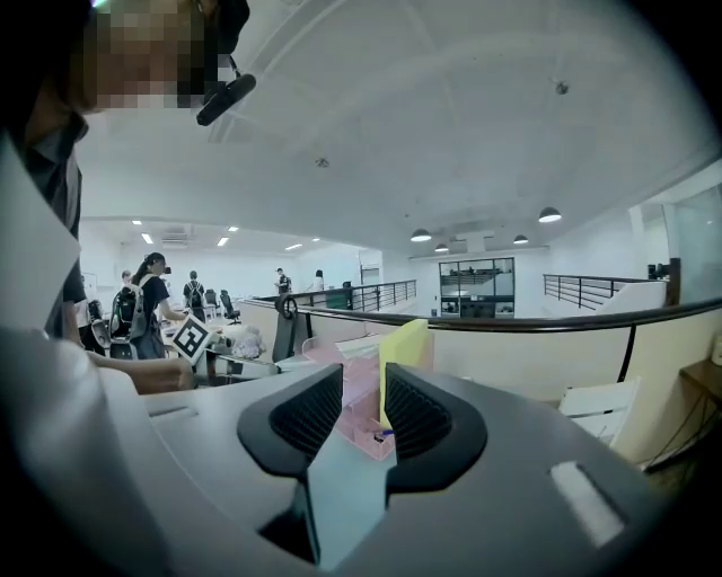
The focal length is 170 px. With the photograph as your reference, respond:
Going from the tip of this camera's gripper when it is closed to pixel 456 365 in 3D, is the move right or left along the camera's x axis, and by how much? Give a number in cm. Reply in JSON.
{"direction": "right", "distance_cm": 43.0}

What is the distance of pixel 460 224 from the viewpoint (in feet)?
19.553

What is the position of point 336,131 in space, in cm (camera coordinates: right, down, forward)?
(-39.5, -240.5, 217.3)

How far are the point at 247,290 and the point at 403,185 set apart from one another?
6.786m

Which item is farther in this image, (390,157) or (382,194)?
(382,194)

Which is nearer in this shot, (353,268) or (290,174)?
(290,174)

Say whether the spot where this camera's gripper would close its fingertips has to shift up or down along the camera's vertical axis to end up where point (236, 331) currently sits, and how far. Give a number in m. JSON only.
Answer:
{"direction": "down", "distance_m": 0.150}

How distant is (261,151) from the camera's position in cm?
227.9

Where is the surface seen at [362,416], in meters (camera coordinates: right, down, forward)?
(0.003, 0.372, 0.396)

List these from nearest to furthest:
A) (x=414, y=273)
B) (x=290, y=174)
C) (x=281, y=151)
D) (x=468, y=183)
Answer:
(x=281, y=151)
(x=290, y=174)
(x=468, y=183)
(x=414, y=273)

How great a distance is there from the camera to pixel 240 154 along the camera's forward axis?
2094mm

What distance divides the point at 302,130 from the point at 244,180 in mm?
1302

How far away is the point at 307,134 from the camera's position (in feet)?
7.056

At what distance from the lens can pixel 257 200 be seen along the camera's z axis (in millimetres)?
2606

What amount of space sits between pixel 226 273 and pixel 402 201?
22.590 feet

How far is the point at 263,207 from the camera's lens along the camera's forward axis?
2.726m

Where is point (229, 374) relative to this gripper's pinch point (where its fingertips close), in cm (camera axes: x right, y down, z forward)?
(-20.2, 9.5, 10.3)

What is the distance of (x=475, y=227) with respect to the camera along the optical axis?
5650 millimetres

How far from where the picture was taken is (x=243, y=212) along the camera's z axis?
2499mm

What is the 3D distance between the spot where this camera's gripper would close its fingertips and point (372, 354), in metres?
0.448

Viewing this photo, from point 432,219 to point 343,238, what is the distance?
357.1 cm

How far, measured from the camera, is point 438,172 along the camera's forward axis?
10.844 feet

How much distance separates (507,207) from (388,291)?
5.095 meters

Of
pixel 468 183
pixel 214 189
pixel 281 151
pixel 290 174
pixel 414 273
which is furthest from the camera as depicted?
pixel 414 273

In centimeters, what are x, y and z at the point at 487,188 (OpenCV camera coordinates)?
(343.0, -252.5, 364.1)

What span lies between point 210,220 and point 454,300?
8.547 m

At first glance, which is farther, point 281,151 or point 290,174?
point 290,174
